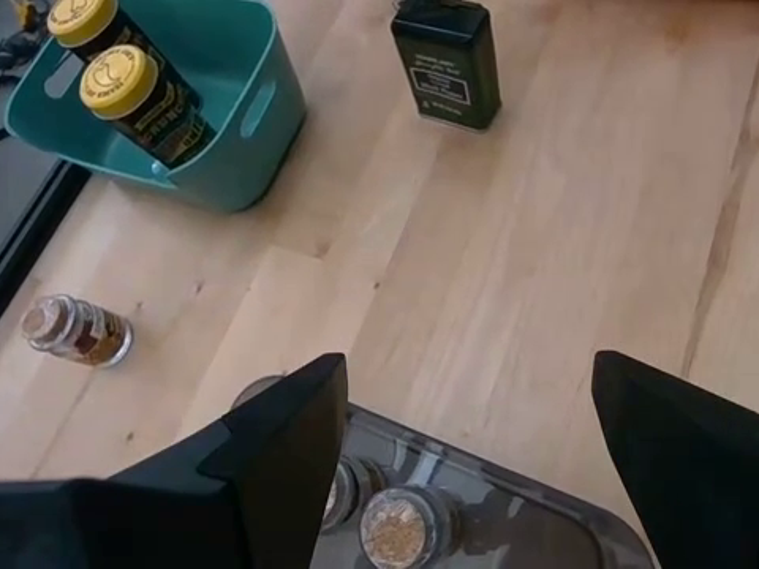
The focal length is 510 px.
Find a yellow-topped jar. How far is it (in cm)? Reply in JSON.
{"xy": [135, 97], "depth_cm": 31.3}
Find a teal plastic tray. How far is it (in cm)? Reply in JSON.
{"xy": [215, 37], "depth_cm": 40.1}
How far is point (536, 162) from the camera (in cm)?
34.8
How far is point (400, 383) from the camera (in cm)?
31.6
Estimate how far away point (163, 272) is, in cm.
39.1
